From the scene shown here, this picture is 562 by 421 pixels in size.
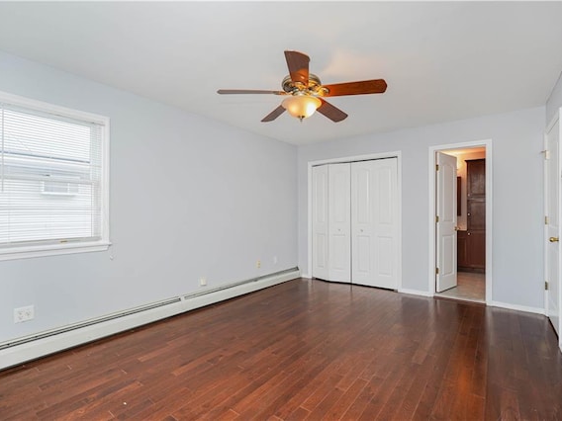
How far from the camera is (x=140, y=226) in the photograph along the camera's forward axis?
11.5 ft

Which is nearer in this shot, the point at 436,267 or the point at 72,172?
the point at 72,172

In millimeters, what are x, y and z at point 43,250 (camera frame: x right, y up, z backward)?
(-2064, -348, -2777)

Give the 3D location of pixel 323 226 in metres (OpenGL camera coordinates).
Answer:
(0.77, -0.30, -5.64)

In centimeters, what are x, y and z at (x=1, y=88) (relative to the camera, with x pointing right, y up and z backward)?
(-224, 98, -258)

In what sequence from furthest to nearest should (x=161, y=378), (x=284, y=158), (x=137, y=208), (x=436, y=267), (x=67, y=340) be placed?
(x=284, y=158) → (x=436, y=267) → (x=137, y=208) → (x=67, y=340) → (x=161, y=378)

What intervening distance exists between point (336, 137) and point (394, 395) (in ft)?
13.2

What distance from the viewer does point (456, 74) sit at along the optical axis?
2818 mm

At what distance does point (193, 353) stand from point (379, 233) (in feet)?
11.0

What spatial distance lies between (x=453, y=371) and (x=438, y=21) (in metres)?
2.55

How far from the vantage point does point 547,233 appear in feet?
11.5

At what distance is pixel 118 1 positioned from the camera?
6.39 ft

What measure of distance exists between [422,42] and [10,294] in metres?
3.80

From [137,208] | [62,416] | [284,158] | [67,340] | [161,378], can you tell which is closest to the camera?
[62,416]

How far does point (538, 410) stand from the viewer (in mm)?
1882

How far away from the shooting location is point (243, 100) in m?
3.53

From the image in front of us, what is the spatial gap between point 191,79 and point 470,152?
5569 mm

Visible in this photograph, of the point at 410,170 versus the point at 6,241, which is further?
the point at 410,170

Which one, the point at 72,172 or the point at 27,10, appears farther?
the point at 72,172

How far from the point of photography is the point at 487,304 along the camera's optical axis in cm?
396

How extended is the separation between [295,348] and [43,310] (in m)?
2.22

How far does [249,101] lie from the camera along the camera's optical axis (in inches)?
140

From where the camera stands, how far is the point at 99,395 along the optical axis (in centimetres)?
216
